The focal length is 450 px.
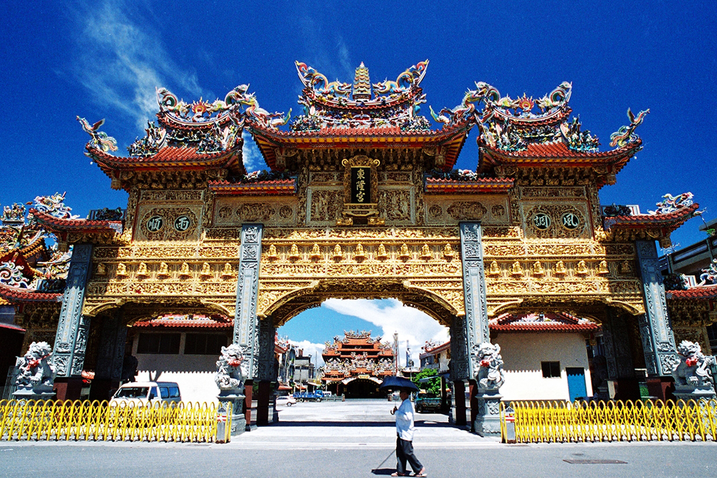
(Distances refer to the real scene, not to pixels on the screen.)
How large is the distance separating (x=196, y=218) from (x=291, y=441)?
25.2 ft

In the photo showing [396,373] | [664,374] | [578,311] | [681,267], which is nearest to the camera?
[664,374]

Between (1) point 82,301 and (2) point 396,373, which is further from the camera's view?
(2) point 396,373

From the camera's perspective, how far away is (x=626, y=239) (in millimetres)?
13734

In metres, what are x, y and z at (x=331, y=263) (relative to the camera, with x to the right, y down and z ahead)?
(-0.83, 0.76, 13.97)

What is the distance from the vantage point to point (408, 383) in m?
7.68

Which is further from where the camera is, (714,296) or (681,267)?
(681,267)

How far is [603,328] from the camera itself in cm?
1560

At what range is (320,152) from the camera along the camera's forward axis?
1476 cm

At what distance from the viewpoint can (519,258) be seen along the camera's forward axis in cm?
1373

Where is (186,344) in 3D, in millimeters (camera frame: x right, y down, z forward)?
(-8257, 5078, 21453)

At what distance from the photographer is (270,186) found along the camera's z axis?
1423 centimetres

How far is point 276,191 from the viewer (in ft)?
46.9

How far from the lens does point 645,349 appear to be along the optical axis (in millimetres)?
13125

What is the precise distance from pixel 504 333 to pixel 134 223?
634 inches

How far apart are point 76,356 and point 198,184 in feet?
20.9

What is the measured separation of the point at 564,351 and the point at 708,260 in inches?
489

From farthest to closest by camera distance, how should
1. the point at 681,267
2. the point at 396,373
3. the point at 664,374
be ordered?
the point at 396,373
the point at 681,267
the point at 664,374

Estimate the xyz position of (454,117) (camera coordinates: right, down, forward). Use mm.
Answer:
(3096, -3931, 14461)

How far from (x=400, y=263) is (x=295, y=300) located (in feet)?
13.7

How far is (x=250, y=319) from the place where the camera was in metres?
13.3

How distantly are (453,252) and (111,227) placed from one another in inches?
418

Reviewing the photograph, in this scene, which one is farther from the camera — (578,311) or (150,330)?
(150,330)
